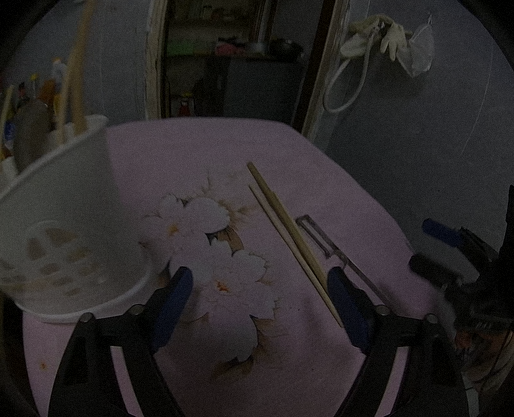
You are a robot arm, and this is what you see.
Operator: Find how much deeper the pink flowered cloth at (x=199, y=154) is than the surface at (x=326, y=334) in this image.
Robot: Around 13.7 cm, I think.
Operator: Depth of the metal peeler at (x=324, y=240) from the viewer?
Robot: I'd say 19.8 cm.
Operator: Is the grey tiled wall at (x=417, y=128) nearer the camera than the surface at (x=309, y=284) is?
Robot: nope
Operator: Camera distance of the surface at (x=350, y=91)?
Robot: The depth is 70.9 cm.
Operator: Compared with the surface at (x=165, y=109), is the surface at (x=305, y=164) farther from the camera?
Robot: nope
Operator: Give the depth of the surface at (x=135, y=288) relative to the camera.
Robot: It's 11.4 cm away.
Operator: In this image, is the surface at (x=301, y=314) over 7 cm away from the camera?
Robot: yep
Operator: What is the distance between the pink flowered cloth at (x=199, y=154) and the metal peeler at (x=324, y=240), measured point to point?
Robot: I get 20.7 cm.
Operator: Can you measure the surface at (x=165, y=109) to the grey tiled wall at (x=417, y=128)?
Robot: It's about 161.4 cm.
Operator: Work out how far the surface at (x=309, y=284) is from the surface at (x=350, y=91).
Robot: The distance is about 92.8 cm.
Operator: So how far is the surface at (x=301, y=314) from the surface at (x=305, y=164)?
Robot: Approximately 22.6 cm.
